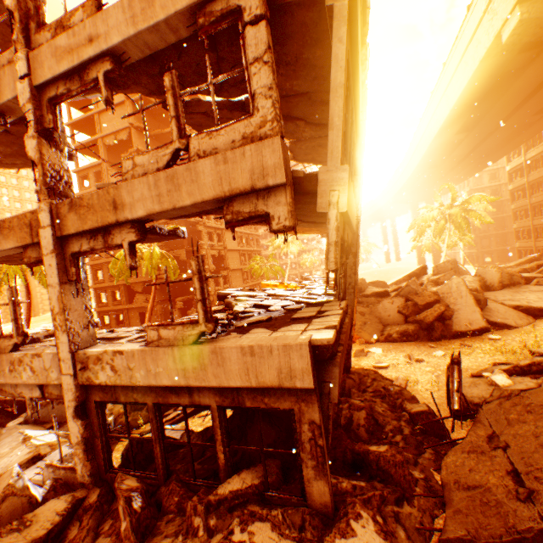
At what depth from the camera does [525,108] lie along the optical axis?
2338 centimetres

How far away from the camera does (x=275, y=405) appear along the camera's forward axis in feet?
14.1

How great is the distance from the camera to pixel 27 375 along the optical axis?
6.02m

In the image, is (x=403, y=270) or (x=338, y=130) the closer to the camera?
(x=338, y=130)

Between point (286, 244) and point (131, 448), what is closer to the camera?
point (131, 448)

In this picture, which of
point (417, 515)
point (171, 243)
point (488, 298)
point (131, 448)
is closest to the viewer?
point (417, 515)

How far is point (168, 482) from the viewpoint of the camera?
5.03m

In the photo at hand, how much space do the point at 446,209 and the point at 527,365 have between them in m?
29.3

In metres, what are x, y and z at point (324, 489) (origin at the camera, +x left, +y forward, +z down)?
(-0.81, 4.13, 3.31)

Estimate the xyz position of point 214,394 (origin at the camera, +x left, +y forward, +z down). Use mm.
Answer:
(981, 4652, 2101)

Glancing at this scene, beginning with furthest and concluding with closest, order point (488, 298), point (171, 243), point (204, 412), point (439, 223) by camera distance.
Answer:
point (171, 243) > point (439, 223) > point (488, 298) > point (204, 412)

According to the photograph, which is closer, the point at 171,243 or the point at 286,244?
the point at 171,243

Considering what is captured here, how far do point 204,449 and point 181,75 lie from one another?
26.3ft

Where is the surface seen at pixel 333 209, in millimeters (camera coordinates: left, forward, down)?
(-954, 4152, -941)

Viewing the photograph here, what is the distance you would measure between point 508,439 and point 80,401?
299 inches

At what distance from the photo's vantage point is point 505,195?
2053 inches

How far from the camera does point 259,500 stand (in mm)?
4469

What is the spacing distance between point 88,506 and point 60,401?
5.91 m

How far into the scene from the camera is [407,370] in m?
9.78

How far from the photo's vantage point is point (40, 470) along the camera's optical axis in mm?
6648

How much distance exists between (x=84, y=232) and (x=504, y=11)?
2088 cm

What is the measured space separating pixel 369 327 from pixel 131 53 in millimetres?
13778

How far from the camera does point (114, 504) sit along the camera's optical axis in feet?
17.2
